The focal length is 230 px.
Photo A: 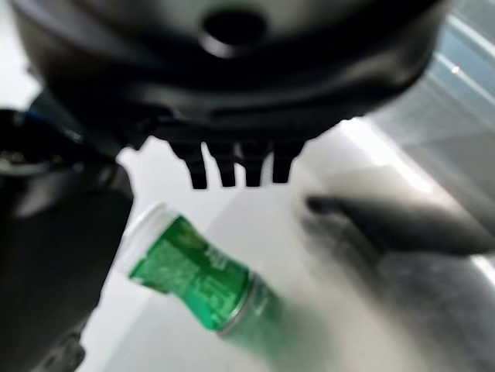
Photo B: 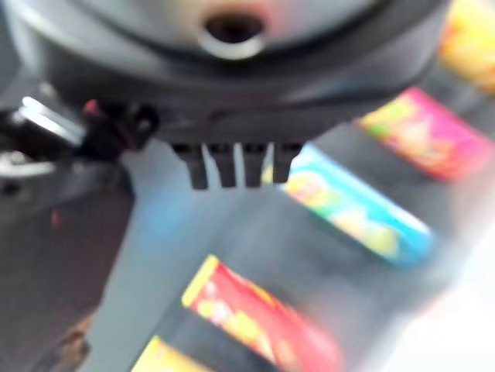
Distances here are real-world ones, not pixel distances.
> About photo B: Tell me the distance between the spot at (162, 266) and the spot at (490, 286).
Roughly 43.0 centimeters.
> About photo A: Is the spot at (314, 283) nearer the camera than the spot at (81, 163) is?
No.
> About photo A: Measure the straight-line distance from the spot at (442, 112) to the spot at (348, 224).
Roughly 8.5 centimeters in a straight line.
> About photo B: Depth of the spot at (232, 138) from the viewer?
7.9 centimeters, roughly.
